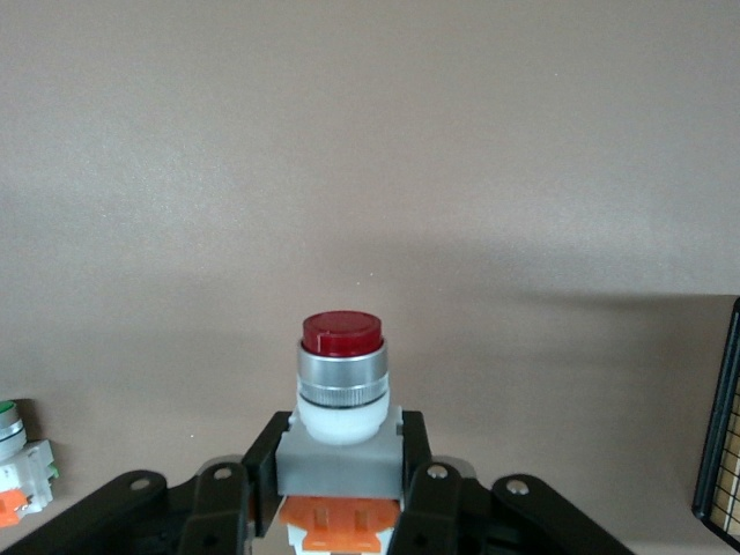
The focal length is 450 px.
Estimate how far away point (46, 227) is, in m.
0.252
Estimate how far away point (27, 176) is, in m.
0.248
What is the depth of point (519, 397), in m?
0.290
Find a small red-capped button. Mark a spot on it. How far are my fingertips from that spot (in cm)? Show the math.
Where the fingertips would meet: pixel (345, 451), depth: about 16.4 cm
Small red-capped button: pixel (340, 334), depth: about 13.3 cm
Ahead = object depth - fingertip depth = 13.3 - 16.4 = -3.1 cm
Right of the fingertips: about 0.1 cm
Down from the fingertips: about -4.7 cm
Distance = sqrt(ahead^2 + right^2 + down^2) = sqrt((-3.1)^2 + 0.1^2 + (-4.7)^2) = 5.6 cm
